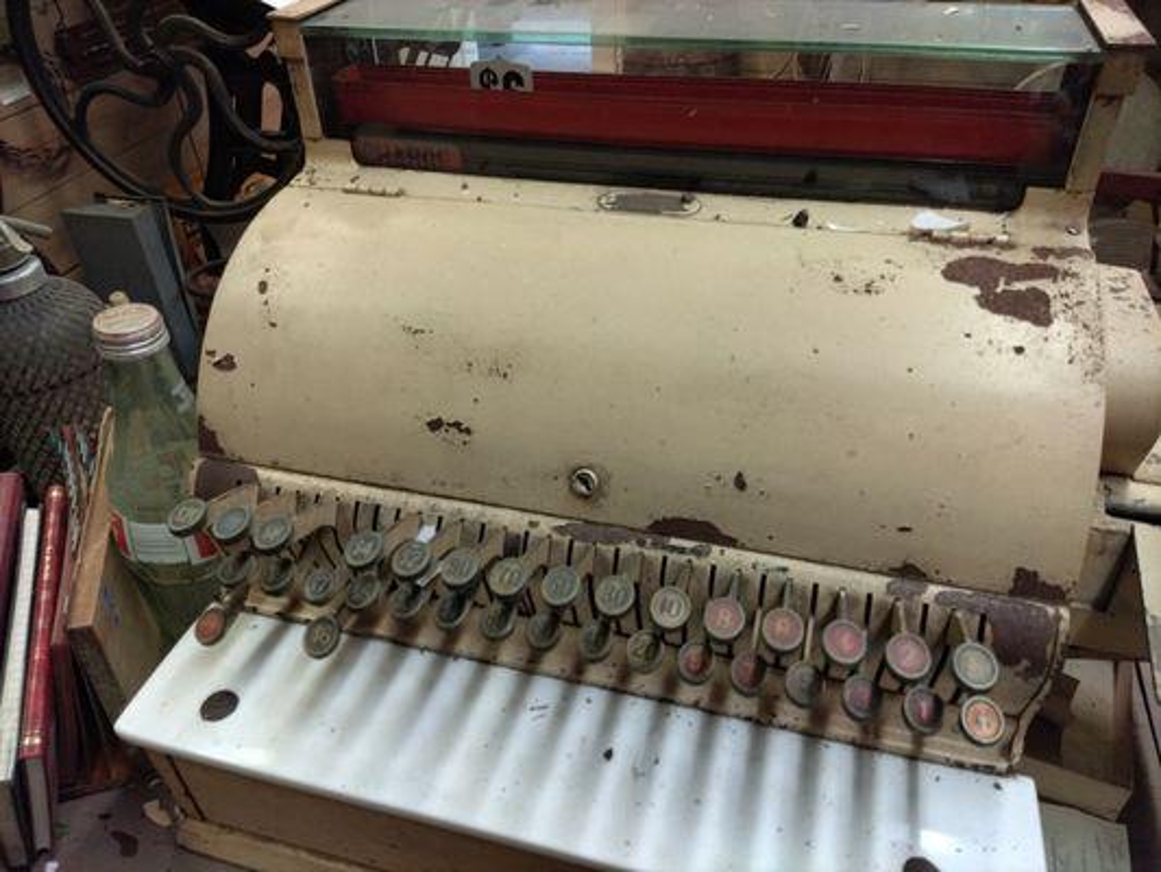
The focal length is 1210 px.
### Quick check: the bottle cap wider than 0.79 inches?
Yes.

### Looking at this photo, what's the depth of the bottle cap? Round it. Answer in a sentence.
The bottle cap sits about 31 inches away.

### the depth at the glass bottle? Round it. Tell me briefly.
Looks like 34 inches.

